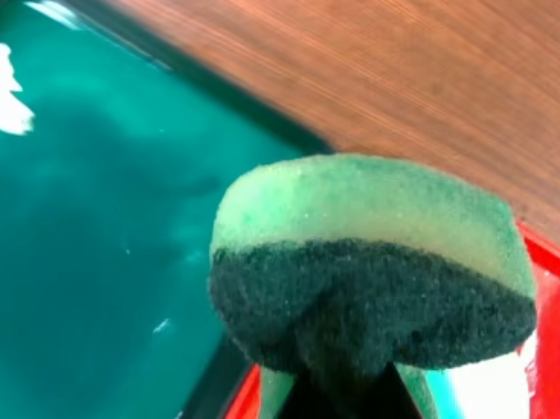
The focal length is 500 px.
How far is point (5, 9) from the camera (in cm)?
22.7
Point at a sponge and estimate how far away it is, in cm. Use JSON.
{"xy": [370, 276], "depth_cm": 7.4}
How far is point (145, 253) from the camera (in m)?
0.259
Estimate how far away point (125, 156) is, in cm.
25.1
